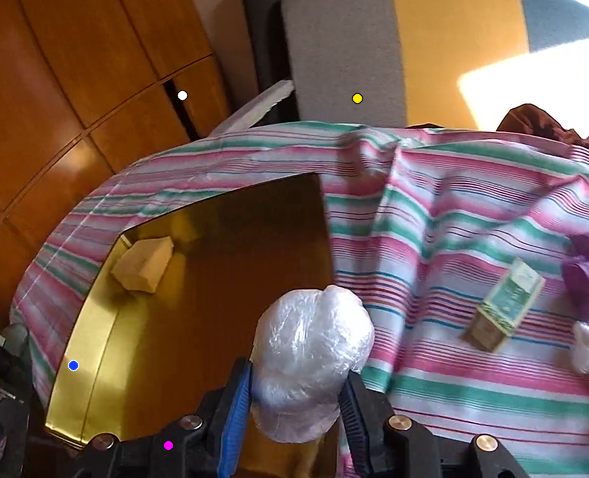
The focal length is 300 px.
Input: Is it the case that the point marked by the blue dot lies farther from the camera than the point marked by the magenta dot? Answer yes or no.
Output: Yes.
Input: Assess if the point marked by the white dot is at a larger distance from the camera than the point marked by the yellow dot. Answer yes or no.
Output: Yes.
